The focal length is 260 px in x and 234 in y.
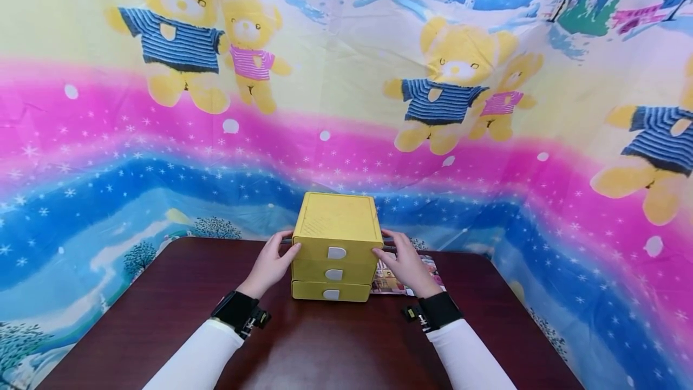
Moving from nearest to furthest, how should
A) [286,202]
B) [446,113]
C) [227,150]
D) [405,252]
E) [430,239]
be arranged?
1. [405,252]
2. [446,113]
3. [227,150]
4. [286,202]
5. [430,239]

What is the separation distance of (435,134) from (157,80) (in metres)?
0.648

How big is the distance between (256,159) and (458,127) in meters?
0.533

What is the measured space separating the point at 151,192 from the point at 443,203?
0.839 metres

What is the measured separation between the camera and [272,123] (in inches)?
23.26

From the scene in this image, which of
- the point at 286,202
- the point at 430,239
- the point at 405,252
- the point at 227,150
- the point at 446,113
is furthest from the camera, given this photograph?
the point at 430,239

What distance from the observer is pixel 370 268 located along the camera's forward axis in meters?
0.571

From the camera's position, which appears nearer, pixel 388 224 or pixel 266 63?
pixel 266 63

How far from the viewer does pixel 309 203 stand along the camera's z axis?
2.074 feet

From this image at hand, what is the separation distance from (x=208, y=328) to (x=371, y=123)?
572 millimetres

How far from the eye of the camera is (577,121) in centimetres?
61.4

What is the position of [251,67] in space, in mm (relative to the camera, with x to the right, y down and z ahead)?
(-193, -290, 523)

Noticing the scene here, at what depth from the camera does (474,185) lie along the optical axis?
75.6 cm

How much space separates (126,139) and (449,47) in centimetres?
76.7

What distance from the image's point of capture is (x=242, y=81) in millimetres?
564

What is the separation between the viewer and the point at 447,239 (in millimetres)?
842

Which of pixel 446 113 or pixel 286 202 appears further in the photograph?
pixel 286 202

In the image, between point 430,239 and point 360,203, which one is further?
point 430,239

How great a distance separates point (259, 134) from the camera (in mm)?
641

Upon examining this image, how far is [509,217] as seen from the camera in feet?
2.670

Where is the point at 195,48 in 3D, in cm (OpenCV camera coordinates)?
(-32.7, -35.6, 55.7)

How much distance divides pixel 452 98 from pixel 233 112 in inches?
20.48

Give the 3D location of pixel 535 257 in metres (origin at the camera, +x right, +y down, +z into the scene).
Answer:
(0.493, 0.182, 0.667)
